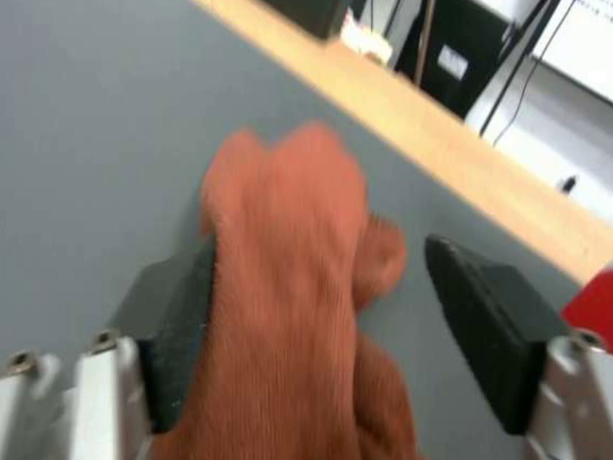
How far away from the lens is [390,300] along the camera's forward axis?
0.775 ft

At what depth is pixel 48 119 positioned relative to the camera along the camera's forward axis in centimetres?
21.1

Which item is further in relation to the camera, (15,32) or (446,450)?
(15,32)

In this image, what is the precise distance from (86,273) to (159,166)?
0.084m

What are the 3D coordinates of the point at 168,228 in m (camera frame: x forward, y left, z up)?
(0.194, 0.077, 0.001)

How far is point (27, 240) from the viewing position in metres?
0.154

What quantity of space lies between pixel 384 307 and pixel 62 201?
0.622 feet

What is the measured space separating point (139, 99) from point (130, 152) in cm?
6.0

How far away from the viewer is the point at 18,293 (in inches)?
5.41

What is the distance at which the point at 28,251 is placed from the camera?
5.93 inches

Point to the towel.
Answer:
[286,268]

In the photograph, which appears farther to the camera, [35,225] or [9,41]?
[9,41]

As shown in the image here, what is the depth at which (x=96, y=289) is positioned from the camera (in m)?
0.153

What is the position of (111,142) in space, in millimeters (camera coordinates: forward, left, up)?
(222, 125, 42)

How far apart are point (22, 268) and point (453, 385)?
22.5cm

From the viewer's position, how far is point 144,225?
188 mm

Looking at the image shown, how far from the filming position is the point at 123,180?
20.4 centimetres
